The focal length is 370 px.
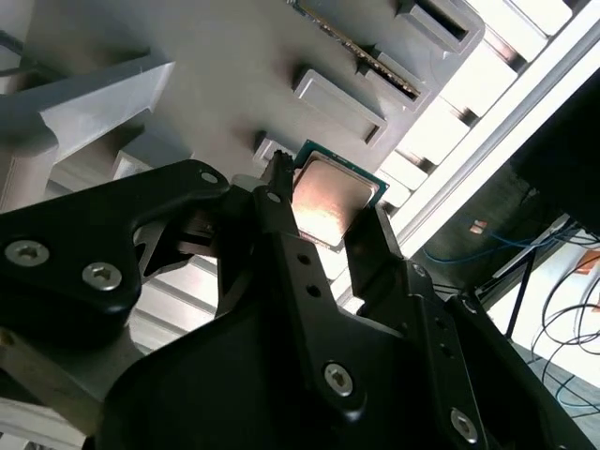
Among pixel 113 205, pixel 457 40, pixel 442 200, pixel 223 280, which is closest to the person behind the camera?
pixel 113 205

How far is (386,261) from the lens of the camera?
0.424ft

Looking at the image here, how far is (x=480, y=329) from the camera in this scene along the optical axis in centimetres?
10.5

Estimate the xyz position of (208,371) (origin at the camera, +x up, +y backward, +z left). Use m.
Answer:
(-0.026, -0.063, 0.015)

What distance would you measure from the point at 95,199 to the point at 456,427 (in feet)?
0.286

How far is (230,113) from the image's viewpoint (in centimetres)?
23.1

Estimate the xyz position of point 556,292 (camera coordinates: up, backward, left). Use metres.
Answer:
(-0.239, -1.252, -0.878)

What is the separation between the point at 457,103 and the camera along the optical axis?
234 mm

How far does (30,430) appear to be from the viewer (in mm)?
408

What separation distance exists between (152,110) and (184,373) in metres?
0.207

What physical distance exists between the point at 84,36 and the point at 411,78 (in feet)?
0.609

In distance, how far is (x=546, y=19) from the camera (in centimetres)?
21.1

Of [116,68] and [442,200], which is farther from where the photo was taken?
[442,200]

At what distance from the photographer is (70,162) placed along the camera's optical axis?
0.831ft

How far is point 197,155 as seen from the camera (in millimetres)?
245

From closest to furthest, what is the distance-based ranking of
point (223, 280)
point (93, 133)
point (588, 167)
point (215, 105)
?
point (223, 280)
point (93, 133)
point (215, 105)
point (588, 167)

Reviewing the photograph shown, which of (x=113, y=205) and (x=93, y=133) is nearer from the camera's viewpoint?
(x=113, y=205)

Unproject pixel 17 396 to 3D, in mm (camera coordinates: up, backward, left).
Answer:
(-32, -68, 52)

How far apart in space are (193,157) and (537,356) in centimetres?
165.7

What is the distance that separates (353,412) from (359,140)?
0.196 m

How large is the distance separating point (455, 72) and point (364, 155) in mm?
72

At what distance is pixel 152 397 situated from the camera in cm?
5.5

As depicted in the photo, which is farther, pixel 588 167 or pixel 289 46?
pixel 588 167
